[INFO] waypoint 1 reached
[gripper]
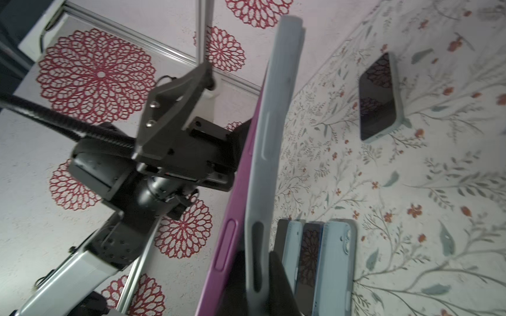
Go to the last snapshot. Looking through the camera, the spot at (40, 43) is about 2.004 m away.
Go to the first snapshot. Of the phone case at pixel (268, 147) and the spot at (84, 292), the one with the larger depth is the spot at (84, 292).
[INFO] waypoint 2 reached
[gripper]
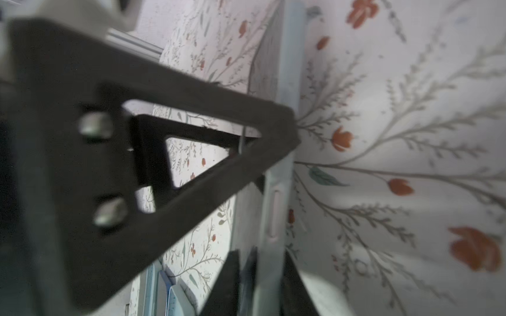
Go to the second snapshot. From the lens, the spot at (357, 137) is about 0.090 m away.
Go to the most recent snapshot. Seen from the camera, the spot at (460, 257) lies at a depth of 0.061 m.
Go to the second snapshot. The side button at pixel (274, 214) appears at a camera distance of 0.078 m.
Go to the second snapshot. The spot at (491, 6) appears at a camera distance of 0.058 m.
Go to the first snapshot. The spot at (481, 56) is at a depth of 0.203 m.
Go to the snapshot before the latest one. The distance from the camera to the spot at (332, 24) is 0.542 m.
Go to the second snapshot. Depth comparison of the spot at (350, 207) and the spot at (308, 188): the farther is the spot at (308, 188).
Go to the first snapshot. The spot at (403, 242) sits 0.230 m from the camera.
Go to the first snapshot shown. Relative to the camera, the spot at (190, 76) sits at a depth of 0.155 m.
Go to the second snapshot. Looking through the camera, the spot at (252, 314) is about 0.076 m away.
